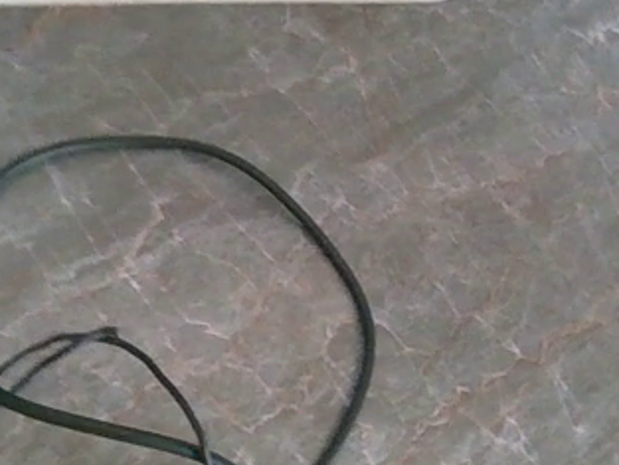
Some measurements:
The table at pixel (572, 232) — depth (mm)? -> The table at pixel (572, 232) sits about 274 millimeters away.
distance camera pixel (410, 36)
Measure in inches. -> Depth: 10.9 inches.
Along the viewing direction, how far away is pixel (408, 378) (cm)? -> It's roughly 22.5 centimeters from the lens.
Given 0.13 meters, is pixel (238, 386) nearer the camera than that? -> no
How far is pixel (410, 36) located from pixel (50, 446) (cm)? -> Estimated: 18.2 centimeters.
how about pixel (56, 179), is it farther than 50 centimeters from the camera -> no
